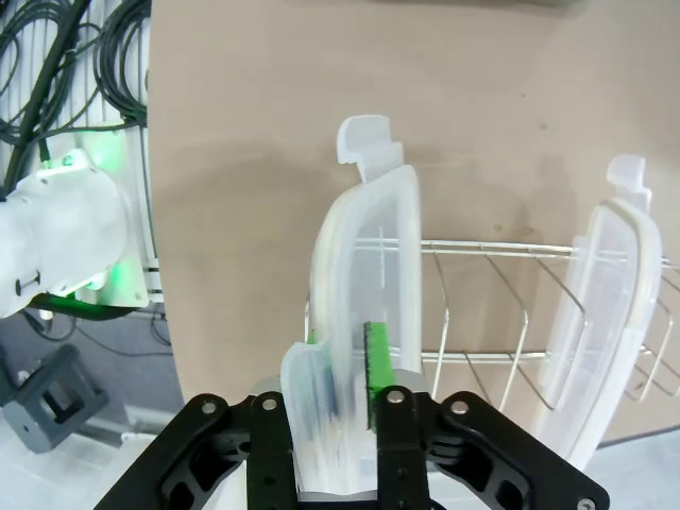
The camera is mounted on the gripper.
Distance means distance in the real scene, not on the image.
Question: Point <223, 135> is how far from point <525, 245>? Round it.
Answer: Around 23 centimetres.

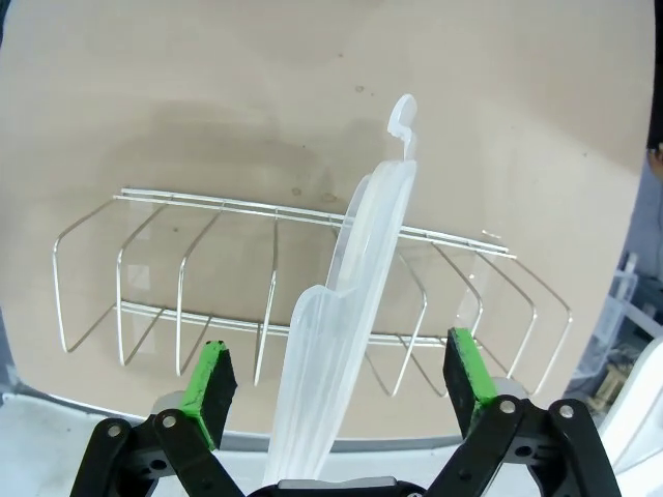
Question: Point <624, 208> is how far from point <383, 193>? Round it.
Answer: Around 34 centimetres.

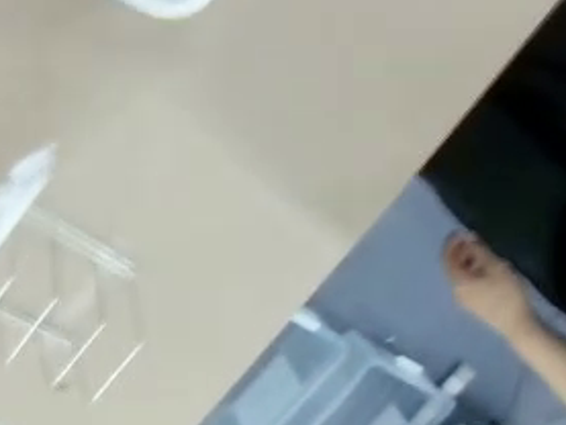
Question: Point <135, 150> is how far from point <303, 1>? Round it.
Answer: Around 17 centimetres.

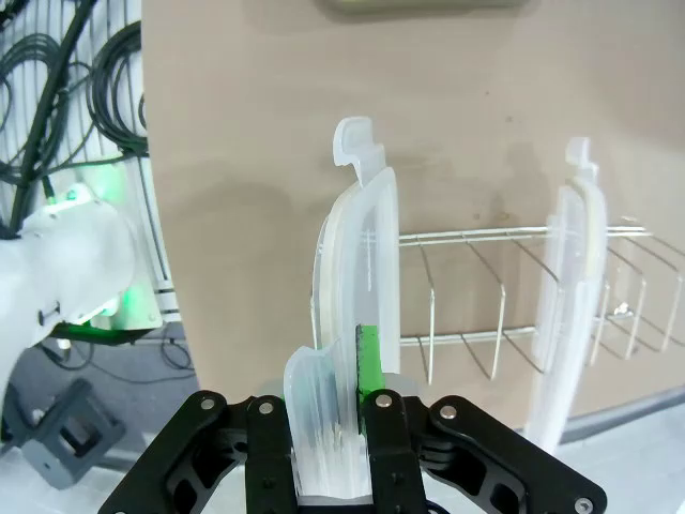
Question: Point <162, 265> is how far from point <478, 265>? Round it.
Answer: Around 39 centimetres.

